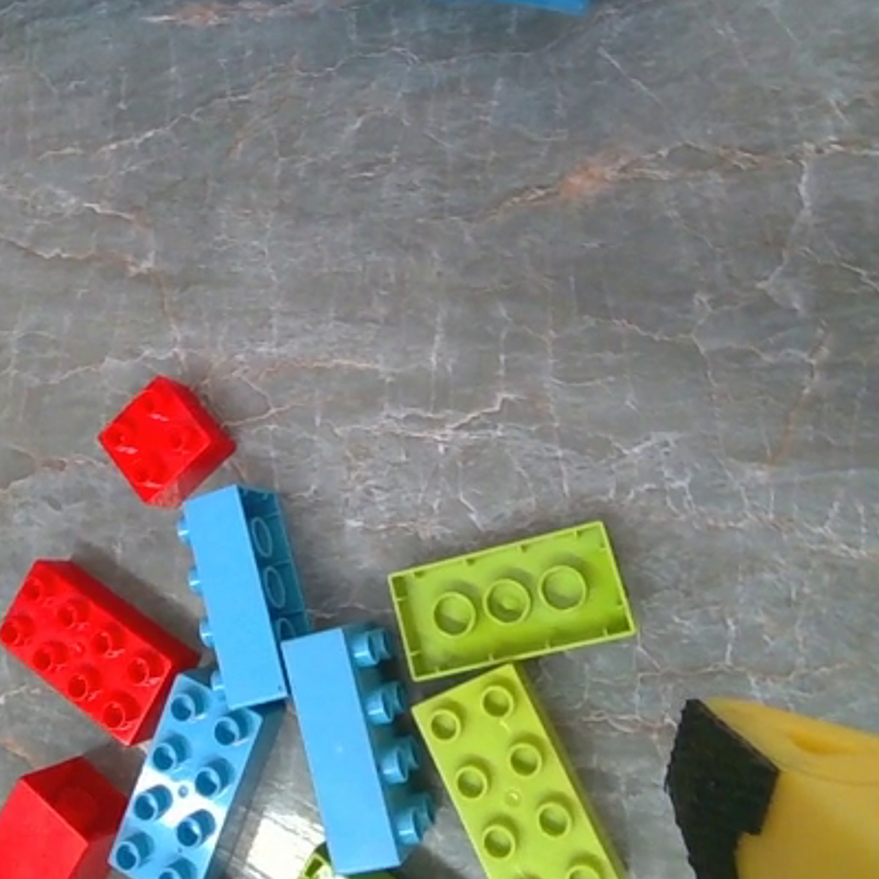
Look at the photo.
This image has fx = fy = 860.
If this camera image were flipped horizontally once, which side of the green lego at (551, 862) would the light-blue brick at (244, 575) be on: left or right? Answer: Right
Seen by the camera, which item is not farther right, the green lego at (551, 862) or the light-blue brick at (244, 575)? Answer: The light-blue brick
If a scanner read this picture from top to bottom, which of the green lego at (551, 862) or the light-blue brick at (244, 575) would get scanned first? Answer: The light-blue brick
